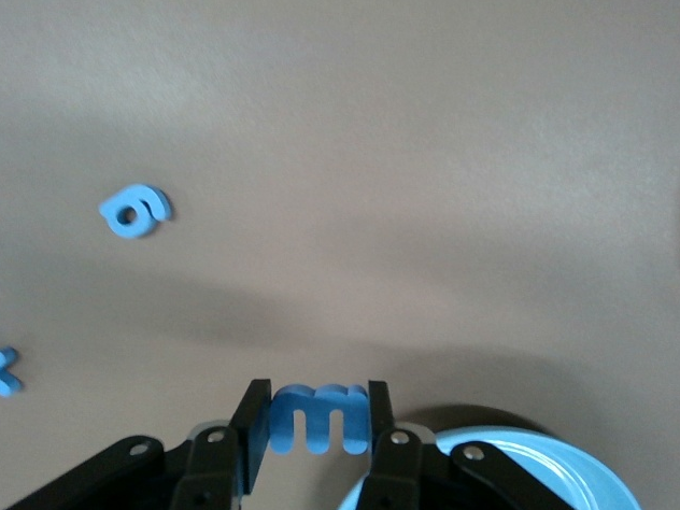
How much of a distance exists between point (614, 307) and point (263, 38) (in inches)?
9.67

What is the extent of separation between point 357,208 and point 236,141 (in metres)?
0.07

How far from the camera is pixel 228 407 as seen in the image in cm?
25.6

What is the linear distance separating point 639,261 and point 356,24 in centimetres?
20.3

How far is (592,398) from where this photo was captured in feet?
0.82

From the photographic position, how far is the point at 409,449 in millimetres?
112

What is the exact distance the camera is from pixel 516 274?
9.29 inches

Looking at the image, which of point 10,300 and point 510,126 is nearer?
point 510,126

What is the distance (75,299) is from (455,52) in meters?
0.25

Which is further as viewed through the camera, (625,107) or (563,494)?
(563,494)

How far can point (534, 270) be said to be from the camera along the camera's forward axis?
235mm

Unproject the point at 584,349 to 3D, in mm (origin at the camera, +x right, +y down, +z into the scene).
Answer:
(146, 56, 244)

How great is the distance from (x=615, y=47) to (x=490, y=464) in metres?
0.22

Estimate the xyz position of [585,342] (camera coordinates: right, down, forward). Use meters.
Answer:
(0.146, 0.052, 0.244)

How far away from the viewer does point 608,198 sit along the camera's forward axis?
0.742ft

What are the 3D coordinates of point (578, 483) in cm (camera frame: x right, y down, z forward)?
(14.7, 14.1, 25.1)

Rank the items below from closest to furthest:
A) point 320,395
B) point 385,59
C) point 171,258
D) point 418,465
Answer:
point 418,465 < point 320,395 < point 385,59 < point 171,258

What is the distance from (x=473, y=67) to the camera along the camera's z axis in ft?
0.70

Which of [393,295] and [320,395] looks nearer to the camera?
[320,395]

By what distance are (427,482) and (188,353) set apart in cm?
18.3

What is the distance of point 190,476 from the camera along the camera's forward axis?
9.8 centimetres

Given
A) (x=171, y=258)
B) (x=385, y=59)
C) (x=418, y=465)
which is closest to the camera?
(x=418, y=465)

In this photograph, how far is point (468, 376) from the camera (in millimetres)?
249
